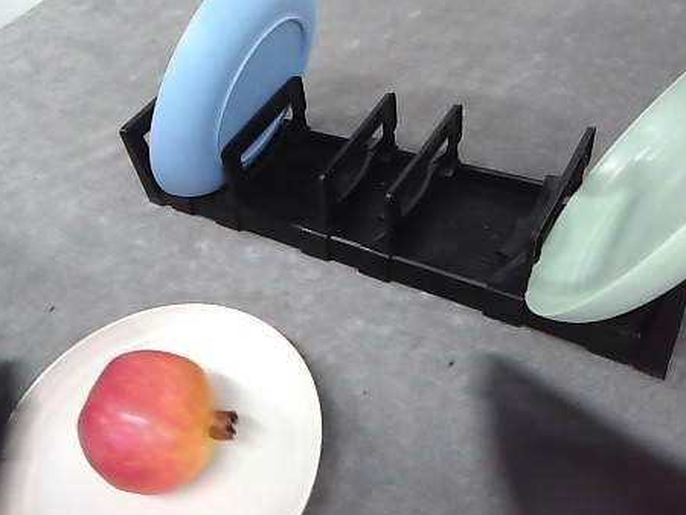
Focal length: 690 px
- I need the width of the pomegranate. Report lengths in centimeters.
- approx. 7.8 centimeters
- The blue plate — depth in centimeters?
- approx. 45.6 centimeters
- Check which of the pomegranate and the black rack is farther from the camera.
- the black rack
